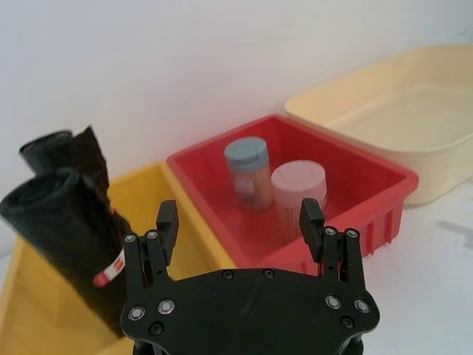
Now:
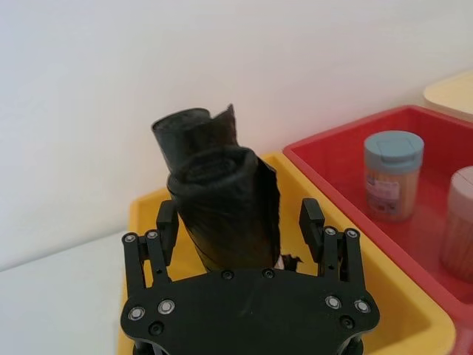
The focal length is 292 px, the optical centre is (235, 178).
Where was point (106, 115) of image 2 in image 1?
out of view
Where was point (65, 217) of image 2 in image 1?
out of view
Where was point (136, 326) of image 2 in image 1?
on the gripper
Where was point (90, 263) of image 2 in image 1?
out of view
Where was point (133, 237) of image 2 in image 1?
on the gripper
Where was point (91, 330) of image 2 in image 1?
out of view
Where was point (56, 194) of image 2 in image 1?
out of view
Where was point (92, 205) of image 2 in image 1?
out of view
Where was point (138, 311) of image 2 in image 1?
on the gripper
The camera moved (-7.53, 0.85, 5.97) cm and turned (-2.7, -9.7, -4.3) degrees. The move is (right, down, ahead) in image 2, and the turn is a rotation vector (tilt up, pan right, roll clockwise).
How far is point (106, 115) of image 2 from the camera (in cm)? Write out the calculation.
Match in image 1: out of view, so can't triangulate
Estimated depth ≈ 31.3 cm
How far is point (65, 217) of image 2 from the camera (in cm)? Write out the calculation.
Match in image 1: out of view, so can't triangulate
Estimated depth ≈ 35.1 cm
